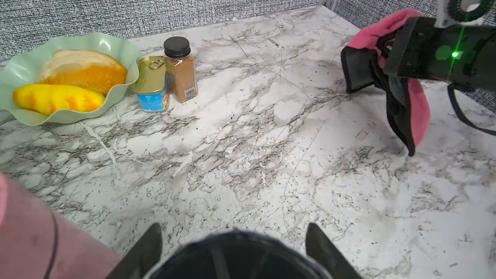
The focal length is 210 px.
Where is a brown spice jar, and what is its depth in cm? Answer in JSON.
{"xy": [177, 59], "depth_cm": 34.4}
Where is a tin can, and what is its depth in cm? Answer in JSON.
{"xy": [150, 84], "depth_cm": 36.0}
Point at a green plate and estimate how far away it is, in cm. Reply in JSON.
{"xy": [19, 74], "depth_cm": 36.5}
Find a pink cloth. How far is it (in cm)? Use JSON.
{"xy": [365, 40], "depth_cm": 32.4}
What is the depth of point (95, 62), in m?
0.369
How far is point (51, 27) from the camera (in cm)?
50.9
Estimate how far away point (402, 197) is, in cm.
29.9
